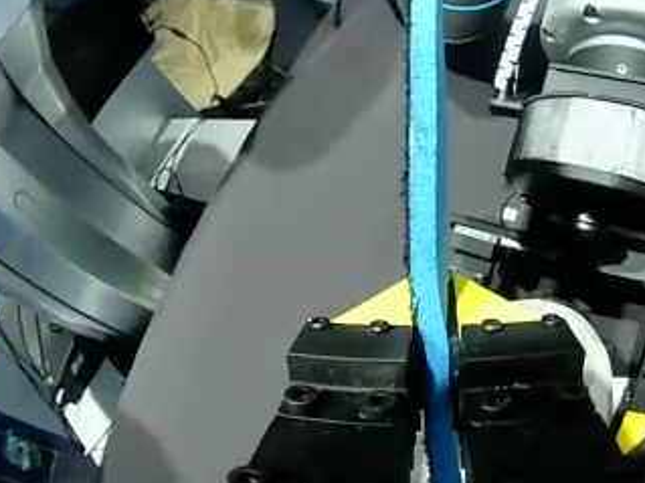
For the spot at 472,83 and the insole located at 429,164, which is farther from the camera? the spot at 472,83
Is the spot at 102,21 less than 60 cm away from where the picture was taken? Reply YES or NO. NO
What's the length of the vector from the insole located at 429,164 to the spot at 496,277? approx. 13.7 cm
Which of the spot at 482,314 and the spot at 375,257 is at the greater distance from the camera? the spot at 375,257
What is the distance between the camera and the spot at 496,277? approx. 20.9 cm
How far is the spot at 172,136 from me, looking through this camera? approx. 110.1 cm
how far away is the spot at 585,83 from the camera in this shot approx. 14.1 cm
